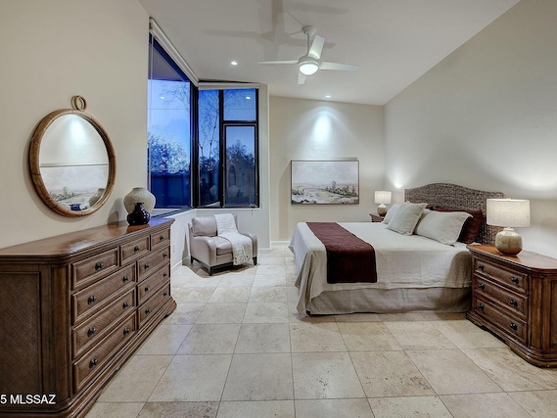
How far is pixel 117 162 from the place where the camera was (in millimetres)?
2723

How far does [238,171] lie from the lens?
5.39 metres

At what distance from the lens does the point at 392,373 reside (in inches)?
76.4

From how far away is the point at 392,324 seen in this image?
265cm

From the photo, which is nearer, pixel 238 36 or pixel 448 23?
pixel 448 23

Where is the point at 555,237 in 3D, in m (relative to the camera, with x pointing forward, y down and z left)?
(2.29, 0.24, -2.40)

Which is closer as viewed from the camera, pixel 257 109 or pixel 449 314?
pixel 449 314

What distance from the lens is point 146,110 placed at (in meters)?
3.28

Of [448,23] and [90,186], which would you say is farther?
[448,23]

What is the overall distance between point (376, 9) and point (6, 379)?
13.7 feet

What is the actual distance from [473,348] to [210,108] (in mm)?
5312

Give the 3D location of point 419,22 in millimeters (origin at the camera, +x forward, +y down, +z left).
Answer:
(3007, -2104, -1588)

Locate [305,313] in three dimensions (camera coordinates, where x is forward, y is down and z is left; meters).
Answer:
(2.81, 1.09, -0.29)

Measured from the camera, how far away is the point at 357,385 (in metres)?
1.83

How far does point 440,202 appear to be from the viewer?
393cm

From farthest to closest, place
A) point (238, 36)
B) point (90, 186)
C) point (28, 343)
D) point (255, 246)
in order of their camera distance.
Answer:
point (255, 246) → point (238, 36) → point (90, 186) → point (28, 343)

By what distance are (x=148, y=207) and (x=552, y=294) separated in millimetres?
3492

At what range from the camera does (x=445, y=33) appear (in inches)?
126

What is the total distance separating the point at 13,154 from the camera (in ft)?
5.43

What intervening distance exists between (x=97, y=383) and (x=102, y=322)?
14.3 inches

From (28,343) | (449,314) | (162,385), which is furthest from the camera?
(449,314)

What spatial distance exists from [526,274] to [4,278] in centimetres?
344

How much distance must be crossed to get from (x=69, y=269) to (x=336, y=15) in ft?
11.2
